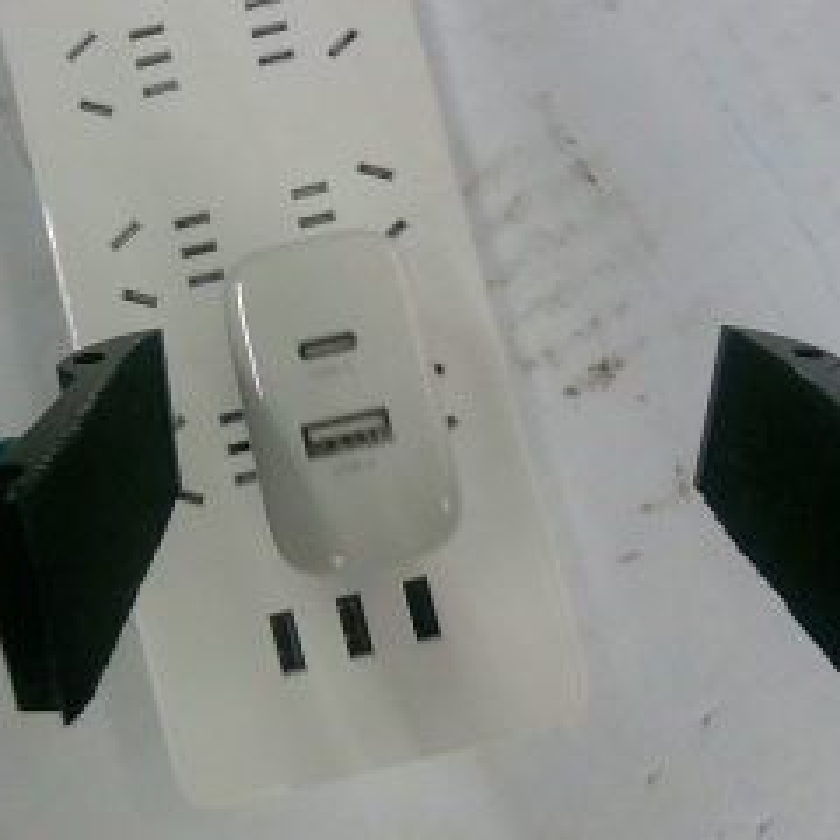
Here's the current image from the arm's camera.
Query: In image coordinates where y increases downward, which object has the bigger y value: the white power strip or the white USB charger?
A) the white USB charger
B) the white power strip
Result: A
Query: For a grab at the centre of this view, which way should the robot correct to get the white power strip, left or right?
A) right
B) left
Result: B
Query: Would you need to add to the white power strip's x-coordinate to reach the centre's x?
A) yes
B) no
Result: A
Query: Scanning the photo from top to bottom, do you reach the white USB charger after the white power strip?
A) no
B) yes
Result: B
